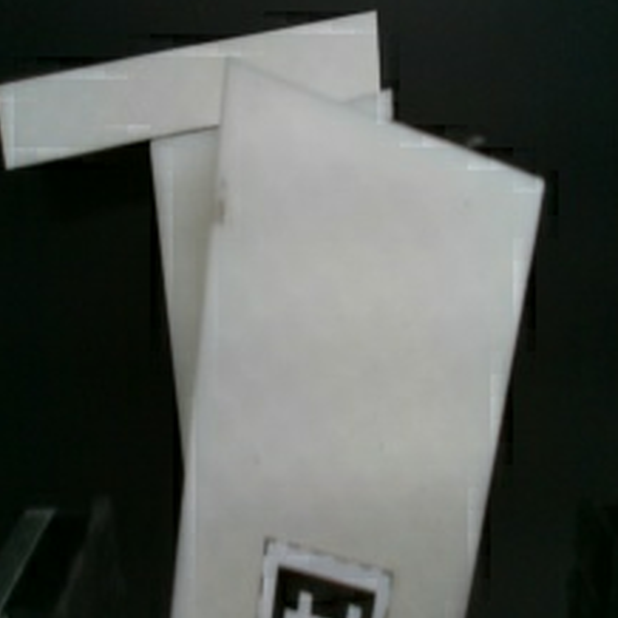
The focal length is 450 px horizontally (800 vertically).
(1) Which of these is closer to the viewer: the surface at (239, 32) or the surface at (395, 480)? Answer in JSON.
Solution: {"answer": "surface at (395, 480)"}
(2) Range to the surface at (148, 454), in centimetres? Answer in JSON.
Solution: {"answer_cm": 25.4}
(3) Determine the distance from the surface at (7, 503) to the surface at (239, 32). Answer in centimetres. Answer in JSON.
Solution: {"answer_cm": 19.3}
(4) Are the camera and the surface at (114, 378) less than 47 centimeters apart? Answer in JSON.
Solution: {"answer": true}
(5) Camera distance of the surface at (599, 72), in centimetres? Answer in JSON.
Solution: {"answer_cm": 25.1}
